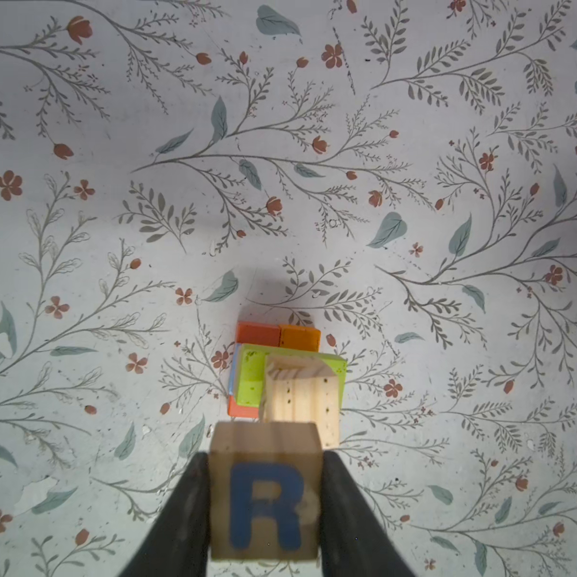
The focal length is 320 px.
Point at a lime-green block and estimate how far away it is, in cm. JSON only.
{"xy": [252, 353], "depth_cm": 17.6}
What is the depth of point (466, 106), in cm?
25.1
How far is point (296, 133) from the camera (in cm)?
23.5
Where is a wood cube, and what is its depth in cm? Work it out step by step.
Location: (300, 379)
Endpoints: (261, 399), (338, 404)
Size in the image = sqrt((338 - 261)^2 + (404 - 399)^2) = 77 px
Actual size ≈ 3.3 cm
Distance = focal length * actual size / size in the image = 320 * 3.3 / 77 = 13.7 cm
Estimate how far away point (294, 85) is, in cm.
23.3
